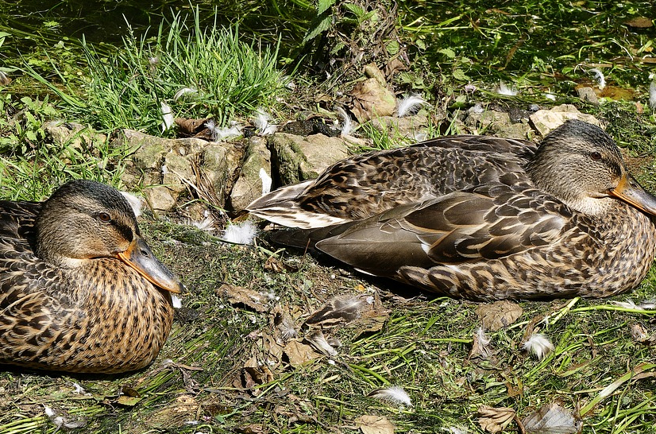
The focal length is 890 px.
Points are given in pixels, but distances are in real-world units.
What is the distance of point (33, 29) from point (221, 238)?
235 centimetres

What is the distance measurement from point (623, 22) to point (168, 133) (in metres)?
3.46

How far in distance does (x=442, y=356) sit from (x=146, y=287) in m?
1.44

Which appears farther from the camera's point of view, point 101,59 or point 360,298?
point 101,59

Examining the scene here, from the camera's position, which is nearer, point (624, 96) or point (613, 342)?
point (613, 342)

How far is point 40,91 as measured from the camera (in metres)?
5.66

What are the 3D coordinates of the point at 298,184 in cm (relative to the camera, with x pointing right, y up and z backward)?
(-17, 18, -489)

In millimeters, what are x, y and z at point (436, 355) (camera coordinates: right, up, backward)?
(518, -665, -4262)

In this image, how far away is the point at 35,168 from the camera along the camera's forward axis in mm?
4945

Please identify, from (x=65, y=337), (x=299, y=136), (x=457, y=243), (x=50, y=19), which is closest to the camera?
(x=65, y=337)

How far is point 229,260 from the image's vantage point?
4.68 metres

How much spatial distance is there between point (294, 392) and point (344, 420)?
266mm

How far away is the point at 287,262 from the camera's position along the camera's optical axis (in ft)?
15.5

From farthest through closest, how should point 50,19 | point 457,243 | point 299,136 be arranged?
point 50,19, point 299,136, point 457,243

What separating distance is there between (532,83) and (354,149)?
154 cm

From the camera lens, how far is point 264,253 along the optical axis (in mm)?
4757

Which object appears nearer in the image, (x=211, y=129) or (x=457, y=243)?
(x=457, y=243)

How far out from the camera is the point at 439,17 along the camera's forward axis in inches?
258

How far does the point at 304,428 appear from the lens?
3.86 metres

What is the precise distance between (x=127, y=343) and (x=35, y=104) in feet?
6.22

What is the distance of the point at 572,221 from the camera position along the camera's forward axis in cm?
452

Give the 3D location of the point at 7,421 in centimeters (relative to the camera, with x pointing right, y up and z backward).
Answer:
(-143, -91, -384)

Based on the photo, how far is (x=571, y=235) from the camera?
14.7 feet
